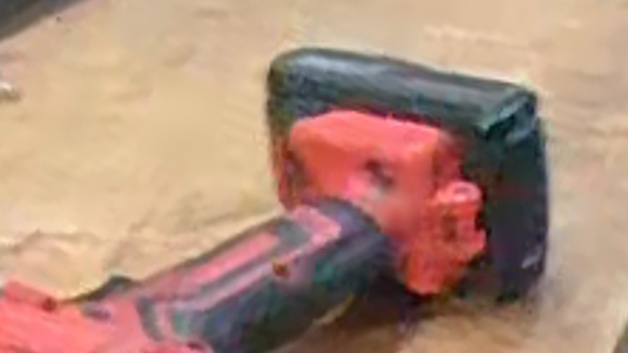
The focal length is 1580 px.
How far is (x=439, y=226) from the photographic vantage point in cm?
51.3

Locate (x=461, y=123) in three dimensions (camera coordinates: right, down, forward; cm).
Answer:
(4.8, -1.7, 51.4)

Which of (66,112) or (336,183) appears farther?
(66,112)

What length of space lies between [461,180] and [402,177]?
19 millimetres

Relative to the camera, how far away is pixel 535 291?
0.533 m

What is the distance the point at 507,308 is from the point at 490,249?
2.1 centimetres

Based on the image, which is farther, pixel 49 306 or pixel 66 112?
pixel 66 112

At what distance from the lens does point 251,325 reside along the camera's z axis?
48.1 centimetres

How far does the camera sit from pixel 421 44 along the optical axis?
2.797 ft

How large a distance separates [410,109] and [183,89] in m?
0.339

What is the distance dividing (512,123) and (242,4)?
482 mm

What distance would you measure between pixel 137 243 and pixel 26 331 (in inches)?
6.63

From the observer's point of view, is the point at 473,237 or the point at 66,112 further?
the point at 66,112

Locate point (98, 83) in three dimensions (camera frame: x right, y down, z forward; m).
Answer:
(-0.112, -0.048, 0.825)

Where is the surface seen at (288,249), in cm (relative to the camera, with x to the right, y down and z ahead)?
(-0.8, 2.3, 49.5)

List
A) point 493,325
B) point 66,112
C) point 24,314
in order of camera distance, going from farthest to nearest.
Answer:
point 66,112 → point 493,325 → point 24,314

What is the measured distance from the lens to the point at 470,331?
508 mm

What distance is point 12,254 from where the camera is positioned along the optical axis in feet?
2.047

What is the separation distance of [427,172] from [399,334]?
0.053 metres

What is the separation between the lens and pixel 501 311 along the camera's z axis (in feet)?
1.706

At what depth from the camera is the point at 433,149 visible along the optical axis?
511mm

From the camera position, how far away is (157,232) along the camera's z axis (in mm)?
623

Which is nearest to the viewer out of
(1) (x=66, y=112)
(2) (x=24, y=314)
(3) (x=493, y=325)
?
(2) (x=24, y=314)
